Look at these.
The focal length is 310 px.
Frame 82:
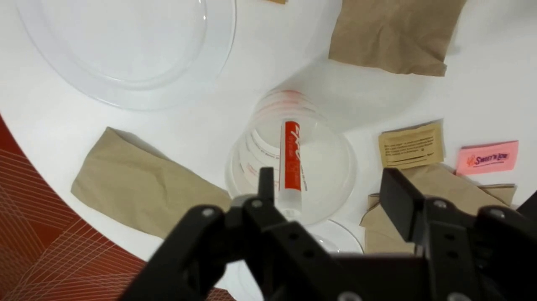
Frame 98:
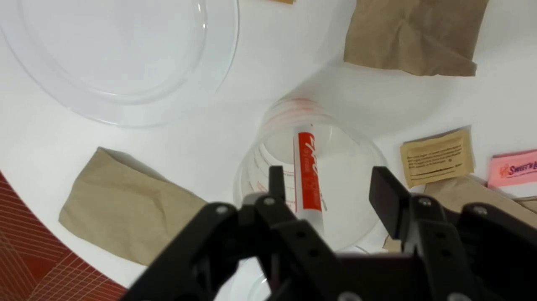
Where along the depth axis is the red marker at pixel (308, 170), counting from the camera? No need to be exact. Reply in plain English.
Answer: Looking through the camera, the red marker at pixel (308, 170) is about 224 mm away.
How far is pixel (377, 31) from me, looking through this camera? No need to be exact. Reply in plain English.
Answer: Along the camera's viewing axis, pixel (377, 31) is 238 mm out.
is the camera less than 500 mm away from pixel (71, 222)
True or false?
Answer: true
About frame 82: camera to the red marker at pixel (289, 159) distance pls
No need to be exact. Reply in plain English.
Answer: The distance between the lens and the red marker at pixel (289, 159) is 247 mm.
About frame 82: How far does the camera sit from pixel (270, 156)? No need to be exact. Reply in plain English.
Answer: The distance from the camera to pixel (270, 156) is 307 mm.
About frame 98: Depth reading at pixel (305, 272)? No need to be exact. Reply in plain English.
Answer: The depth of pixel (305, 272) is 79 mm.
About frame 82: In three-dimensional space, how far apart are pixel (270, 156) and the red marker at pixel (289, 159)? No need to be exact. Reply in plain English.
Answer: distance from pixel (270, 156) to the red marker at pixel (289, 159) is roughly 62 mm
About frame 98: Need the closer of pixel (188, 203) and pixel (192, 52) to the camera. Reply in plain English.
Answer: When pixel (188, 203) and pixel (192, 52) are compared by distance to the camera, the closer is pixel (192, 52).
